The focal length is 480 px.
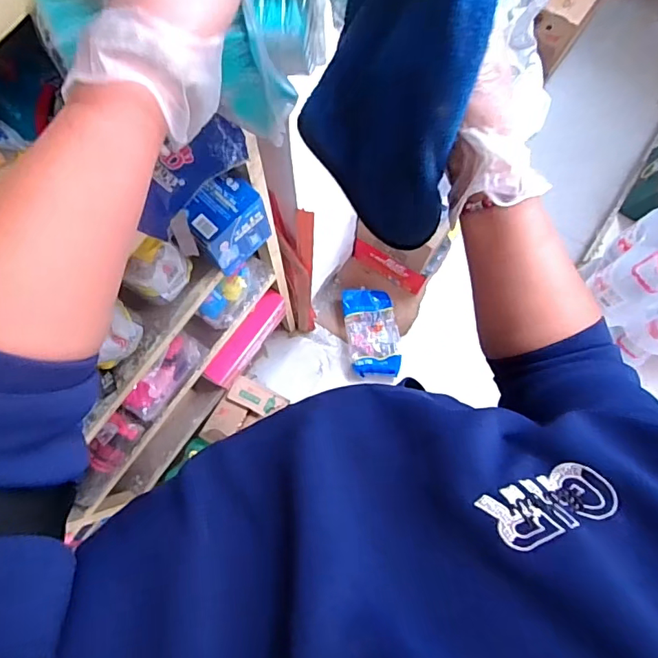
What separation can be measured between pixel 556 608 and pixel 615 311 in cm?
150.0

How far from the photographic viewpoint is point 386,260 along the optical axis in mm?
1825

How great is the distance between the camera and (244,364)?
4.666 feet

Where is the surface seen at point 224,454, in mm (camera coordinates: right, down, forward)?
(-65, 78, 293)

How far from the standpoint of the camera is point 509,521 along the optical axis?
185 millimetres

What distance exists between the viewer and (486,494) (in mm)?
197

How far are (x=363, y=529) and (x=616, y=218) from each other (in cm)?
199.7

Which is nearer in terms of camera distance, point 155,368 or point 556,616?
point 556,616

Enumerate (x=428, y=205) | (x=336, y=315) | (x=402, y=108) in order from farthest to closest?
(x=336, y=315)
(x=428, y=205)
(x=402, y=108)

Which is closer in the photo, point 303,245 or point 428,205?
point 428,205

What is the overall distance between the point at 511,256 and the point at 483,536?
22.7 cm

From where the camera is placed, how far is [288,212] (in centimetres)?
113.4

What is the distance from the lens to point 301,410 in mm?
304

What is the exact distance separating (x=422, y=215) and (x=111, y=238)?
0.236 m

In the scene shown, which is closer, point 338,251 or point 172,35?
point 172,35

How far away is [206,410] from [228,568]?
4.474ft

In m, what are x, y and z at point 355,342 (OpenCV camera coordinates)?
(0.096, 0.050, 1.830)

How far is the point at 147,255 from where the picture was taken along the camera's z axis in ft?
2.304

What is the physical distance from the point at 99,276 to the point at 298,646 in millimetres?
174

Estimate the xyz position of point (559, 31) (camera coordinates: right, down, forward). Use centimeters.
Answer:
(82.3, -106.9, 174.4)

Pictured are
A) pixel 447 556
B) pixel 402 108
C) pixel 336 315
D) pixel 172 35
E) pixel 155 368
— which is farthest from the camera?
pixel 336 315

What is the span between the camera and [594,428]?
0.746ft

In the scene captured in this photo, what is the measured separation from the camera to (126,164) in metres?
0.220
